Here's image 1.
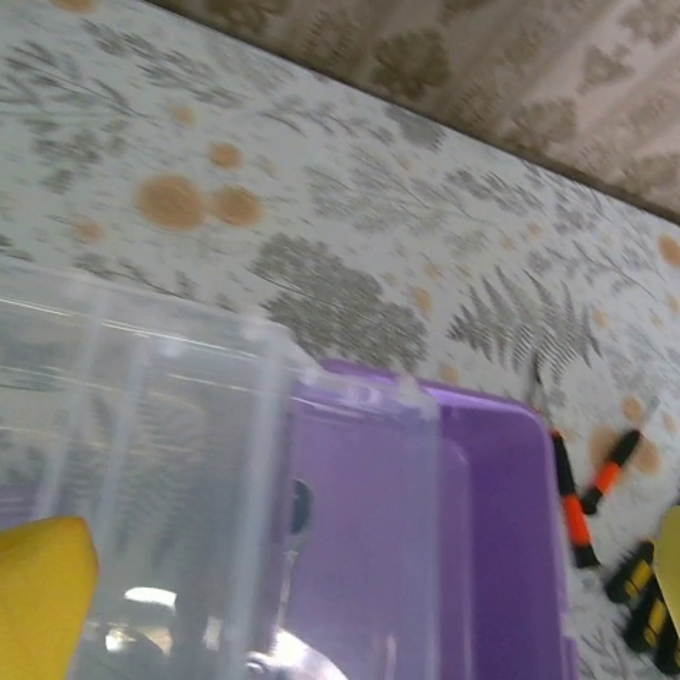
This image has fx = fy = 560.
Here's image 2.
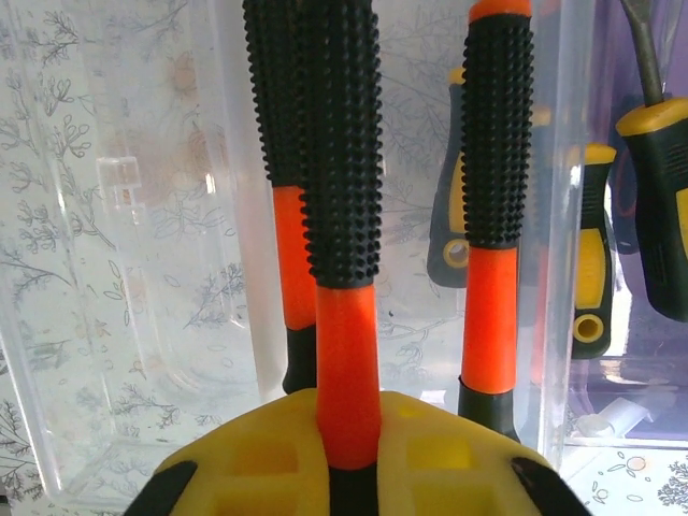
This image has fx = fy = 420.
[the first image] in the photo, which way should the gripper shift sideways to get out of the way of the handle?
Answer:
Left.
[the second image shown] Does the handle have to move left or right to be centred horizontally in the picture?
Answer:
Left.
